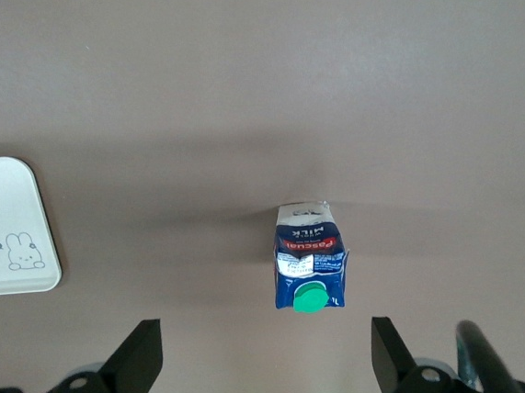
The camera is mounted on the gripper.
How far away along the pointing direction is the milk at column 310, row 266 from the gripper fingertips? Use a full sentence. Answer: Projected onto the approach axis, the distance from the fingertips to the milk at column 310, row 266 comes to 169 millimeters.
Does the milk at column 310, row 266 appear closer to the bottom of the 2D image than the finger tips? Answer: No.
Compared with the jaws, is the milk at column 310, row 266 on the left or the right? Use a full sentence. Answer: To bring the tool in line with the milk at column 310, row 266, nudge it right.
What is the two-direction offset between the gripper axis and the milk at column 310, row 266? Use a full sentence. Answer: To line the gripper up with the milk at column 310, row 266 in its own frame, it should move 31 millimeters right and 28 millimeters down.
